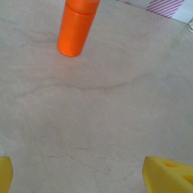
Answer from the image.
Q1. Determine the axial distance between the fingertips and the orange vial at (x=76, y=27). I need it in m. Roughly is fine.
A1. 0.23 m.

